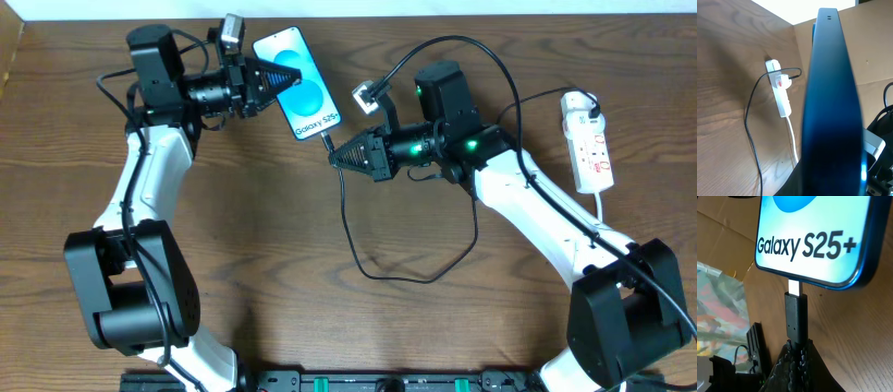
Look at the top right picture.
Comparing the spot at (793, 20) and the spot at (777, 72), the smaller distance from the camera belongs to the spot at (777, 72).
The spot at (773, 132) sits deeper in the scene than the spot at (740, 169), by 162 millimetres.
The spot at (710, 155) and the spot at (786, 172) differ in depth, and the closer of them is the spot at (710, 155).
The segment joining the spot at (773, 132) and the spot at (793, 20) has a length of 623 millimetres.
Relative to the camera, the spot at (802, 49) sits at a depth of 1021 millimetres.
